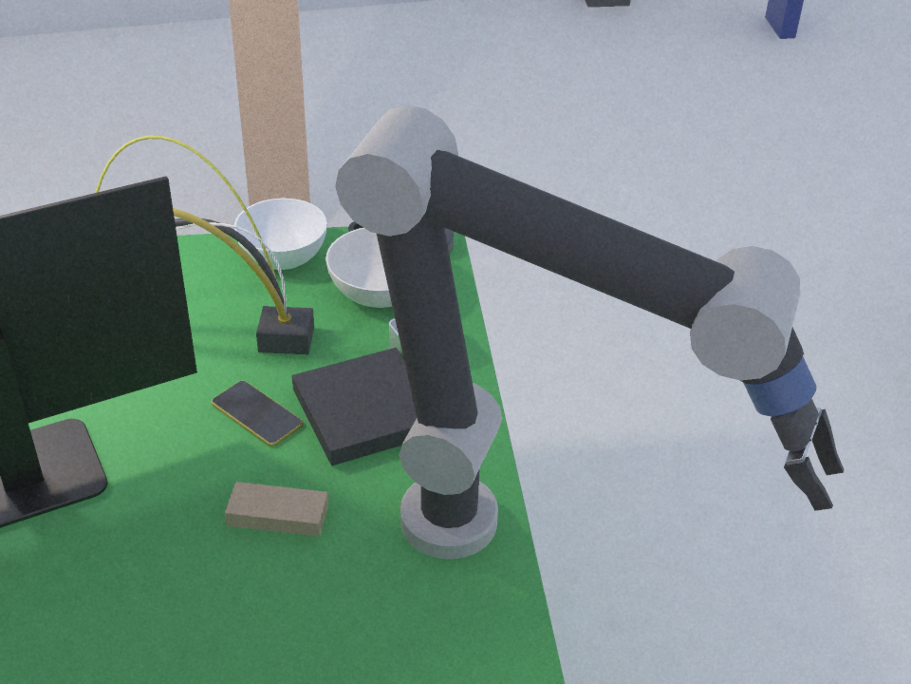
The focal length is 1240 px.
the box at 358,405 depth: 1.90 meters
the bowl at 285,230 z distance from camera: 2.27 meters
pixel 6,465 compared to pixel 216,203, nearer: pixel 6,465
